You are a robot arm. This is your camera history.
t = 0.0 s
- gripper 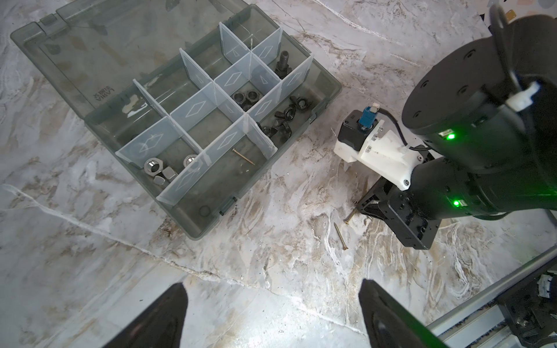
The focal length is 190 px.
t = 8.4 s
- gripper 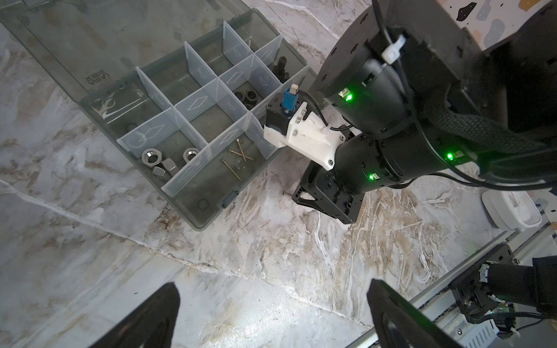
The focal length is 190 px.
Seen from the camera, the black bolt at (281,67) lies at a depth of three hundred forty-seven millimetres.
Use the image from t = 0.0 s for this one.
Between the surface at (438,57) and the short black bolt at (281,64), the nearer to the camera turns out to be the short black bolt at (281,64).
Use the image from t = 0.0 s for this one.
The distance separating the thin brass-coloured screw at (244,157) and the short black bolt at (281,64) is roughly one hundred sixty-four millimetres.
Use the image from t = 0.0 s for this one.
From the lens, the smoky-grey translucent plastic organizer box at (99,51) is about three hundred nine millimetres away.
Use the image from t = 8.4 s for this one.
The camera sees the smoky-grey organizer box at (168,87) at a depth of three hundred four millimetres.
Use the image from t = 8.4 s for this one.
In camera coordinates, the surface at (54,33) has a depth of two hundred seventy-six millimetres.
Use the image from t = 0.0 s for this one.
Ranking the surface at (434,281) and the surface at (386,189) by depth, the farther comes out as the surface at (434,281).
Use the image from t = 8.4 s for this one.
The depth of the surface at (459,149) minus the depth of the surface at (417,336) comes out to sixty-nine millimetres.
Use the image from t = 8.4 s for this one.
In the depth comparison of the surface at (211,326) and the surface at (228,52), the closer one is the surface at (211,326).
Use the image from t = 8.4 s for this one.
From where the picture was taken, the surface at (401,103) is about one hundred twenty-nine millimetres away.
